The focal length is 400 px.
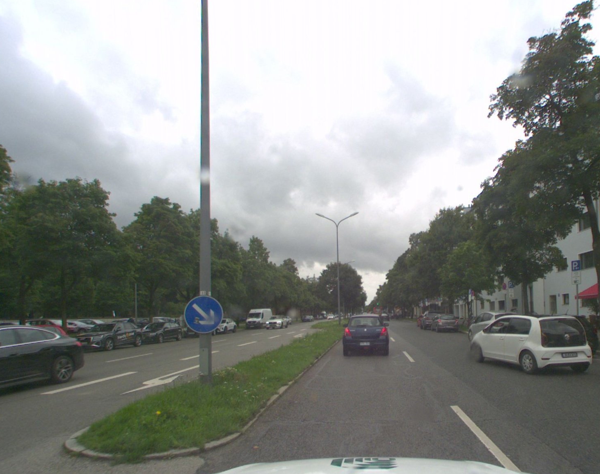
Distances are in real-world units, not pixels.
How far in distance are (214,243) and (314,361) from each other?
2975 cm

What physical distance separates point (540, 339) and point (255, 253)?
5379 centimetres

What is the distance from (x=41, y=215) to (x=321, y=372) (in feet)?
59.3

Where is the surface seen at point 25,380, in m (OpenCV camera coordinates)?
(-5.83, 3.11, 9.12)

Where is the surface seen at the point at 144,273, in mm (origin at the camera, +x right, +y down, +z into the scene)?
(-11726, 2957, 32673)

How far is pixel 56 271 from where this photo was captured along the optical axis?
26.6 m

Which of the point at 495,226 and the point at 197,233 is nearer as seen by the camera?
the point at 495,226

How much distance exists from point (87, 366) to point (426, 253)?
3291cm

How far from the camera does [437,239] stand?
3807 centimetres

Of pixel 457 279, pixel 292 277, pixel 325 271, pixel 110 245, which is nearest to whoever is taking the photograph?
pixel 110 245

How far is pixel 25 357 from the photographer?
927cm

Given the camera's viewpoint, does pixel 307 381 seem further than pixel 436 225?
No

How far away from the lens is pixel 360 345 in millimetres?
13087

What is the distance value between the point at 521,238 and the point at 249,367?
1518 centimetres

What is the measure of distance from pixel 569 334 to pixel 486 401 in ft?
12.5

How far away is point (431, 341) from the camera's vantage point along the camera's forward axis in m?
19.6

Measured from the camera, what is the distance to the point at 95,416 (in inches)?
240

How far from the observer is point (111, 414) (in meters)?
6.16

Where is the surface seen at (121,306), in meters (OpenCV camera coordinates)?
(-32.72, 13.23, 78.75)

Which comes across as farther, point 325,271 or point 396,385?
point 325,271

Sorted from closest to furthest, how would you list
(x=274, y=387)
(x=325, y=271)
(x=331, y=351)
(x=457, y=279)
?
1. (x=274, y=387)
2. (x=331, y=351)
3. (x=457, y=279)
4. (x=325, y=271)

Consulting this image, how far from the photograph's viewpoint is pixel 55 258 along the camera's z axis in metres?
22.4

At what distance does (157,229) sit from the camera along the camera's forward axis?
35.2 metres
